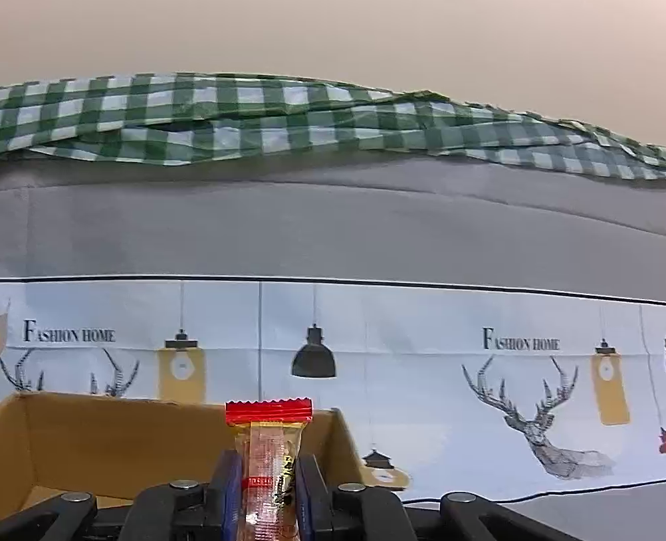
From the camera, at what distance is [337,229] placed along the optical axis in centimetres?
64.5

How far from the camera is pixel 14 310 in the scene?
0.55 meters

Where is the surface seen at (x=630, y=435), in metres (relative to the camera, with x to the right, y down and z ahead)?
(0.444, 0.217, 0.603)

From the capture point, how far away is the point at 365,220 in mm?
652

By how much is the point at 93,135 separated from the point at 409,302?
1.531 ft

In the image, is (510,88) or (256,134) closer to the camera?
(256,134)

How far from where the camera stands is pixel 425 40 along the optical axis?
2.540 feet

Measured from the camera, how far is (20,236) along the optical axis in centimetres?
56.4

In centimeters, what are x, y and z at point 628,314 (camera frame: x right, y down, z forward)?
(48.7, 5.2, 71.0)

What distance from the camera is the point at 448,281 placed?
66.8cm

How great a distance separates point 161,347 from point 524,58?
30.61 inches

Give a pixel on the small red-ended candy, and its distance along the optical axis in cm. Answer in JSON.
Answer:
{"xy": [269, 491], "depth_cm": 12.1}

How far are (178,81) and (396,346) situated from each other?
0.47m

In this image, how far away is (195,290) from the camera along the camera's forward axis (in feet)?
1.98

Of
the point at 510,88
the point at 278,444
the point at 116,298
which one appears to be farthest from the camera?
the point at 510,88

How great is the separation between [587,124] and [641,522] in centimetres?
63.0

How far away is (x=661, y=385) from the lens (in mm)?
666

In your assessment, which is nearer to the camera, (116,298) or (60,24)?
(116,298)
